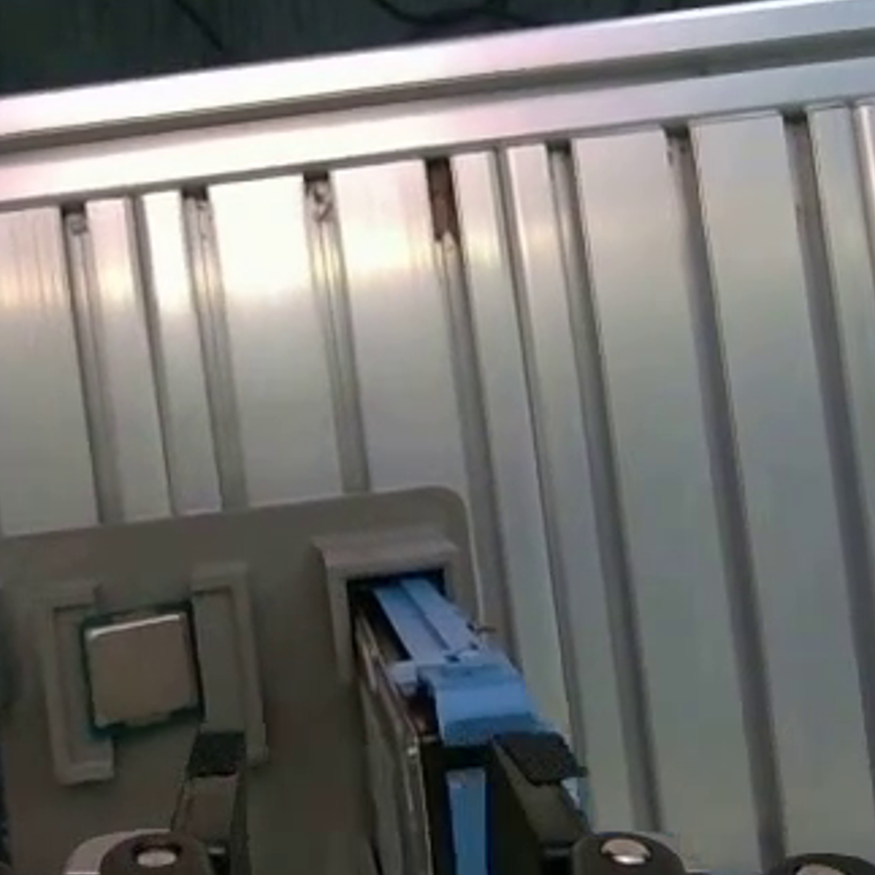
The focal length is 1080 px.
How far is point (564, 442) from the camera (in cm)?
35.0
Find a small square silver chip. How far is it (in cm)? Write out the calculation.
Position in the image: (139, 665)
Edge pixels: (134, 615), (148, 725)
Size in pixels = √((148 - 134)² + (725 - 615)²) = 111 px
Physical size ≈ 3.4 cm
Distance = focal length · physical size / size in pixels = 1080 · 3.4 / 111 = 33.1 cm
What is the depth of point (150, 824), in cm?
32.9
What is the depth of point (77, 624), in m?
0.327
